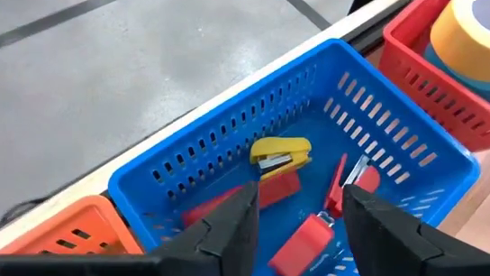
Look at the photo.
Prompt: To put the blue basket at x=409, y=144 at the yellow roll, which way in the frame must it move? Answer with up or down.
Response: up

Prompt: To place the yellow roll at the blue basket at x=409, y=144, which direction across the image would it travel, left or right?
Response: left

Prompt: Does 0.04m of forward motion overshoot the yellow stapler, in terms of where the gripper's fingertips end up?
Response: no

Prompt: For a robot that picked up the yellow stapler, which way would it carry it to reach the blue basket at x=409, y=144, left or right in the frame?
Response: right

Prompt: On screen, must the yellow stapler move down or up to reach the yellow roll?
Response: up

